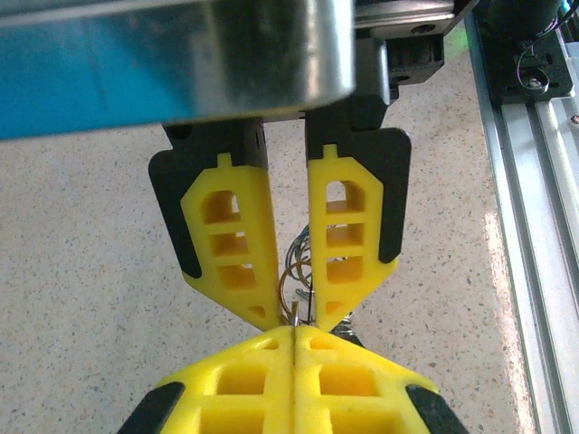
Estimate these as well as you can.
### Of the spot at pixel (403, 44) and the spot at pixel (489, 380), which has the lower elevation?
spot at pixel (489, 380)

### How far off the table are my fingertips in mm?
209

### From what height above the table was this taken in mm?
305

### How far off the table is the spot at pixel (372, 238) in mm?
209

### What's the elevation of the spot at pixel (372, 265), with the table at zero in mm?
202

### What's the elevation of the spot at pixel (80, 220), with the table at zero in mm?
0

